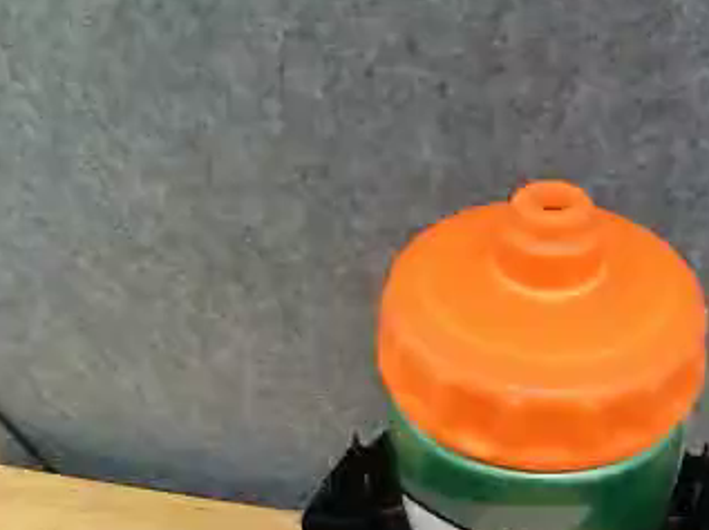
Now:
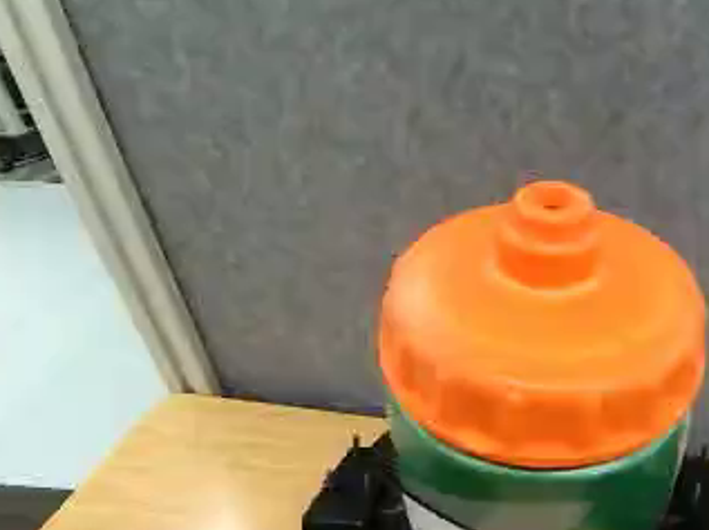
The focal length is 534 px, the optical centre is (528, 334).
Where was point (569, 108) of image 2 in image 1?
out of view
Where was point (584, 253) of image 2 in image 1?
moved
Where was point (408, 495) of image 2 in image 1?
on the gripper
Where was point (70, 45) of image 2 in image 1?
out of view
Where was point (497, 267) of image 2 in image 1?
moved
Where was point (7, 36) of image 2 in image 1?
out of view
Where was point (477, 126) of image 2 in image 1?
out of view
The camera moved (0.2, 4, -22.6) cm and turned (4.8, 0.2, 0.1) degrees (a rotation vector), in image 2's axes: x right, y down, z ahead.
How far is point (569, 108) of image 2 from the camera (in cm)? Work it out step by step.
In image 1: out of view, so can't triangulate
Depth by eye ≈ 34.2 cm
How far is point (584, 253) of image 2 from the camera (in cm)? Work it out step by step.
In image 1: it moved, so can't triangulate
Depth by eye ≈ 9.8 cm
